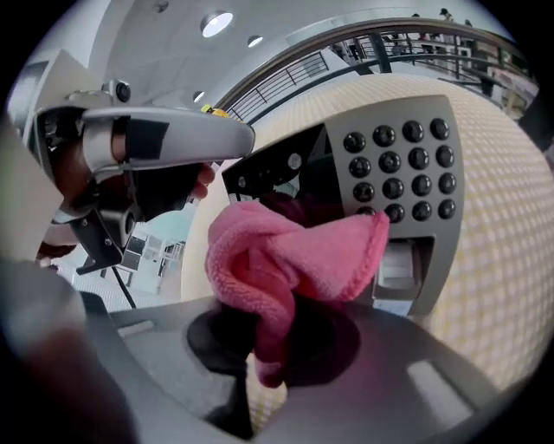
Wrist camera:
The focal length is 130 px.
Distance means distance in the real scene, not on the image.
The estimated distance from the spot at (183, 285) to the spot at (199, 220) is 0.251 metres.
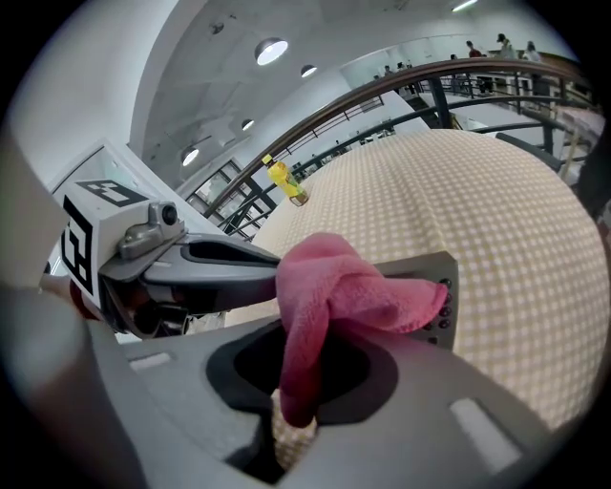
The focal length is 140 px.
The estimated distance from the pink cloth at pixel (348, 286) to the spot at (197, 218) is 1.909 metres.
